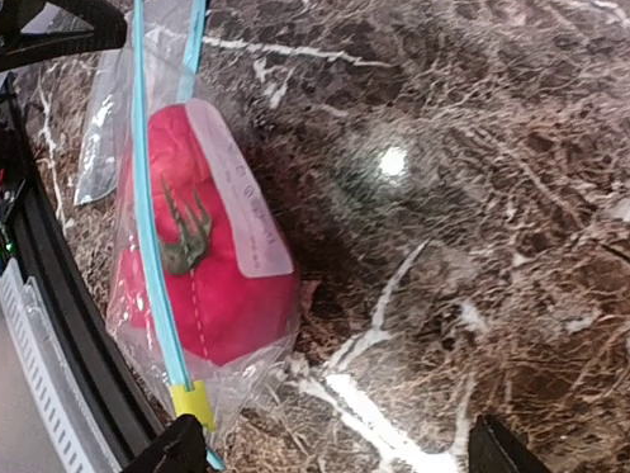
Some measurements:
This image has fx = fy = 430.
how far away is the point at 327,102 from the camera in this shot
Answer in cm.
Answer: Somewhere near 22.8 centimeters.
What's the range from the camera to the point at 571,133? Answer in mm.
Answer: Estimated at 164 millimeters.
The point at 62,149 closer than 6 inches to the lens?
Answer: nope
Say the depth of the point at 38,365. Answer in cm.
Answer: It's roughly 31.4 centimeters from the lens.
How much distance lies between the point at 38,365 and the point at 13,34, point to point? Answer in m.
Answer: Approximately 0.277 meters.
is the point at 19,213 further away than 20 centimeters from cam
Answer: yep
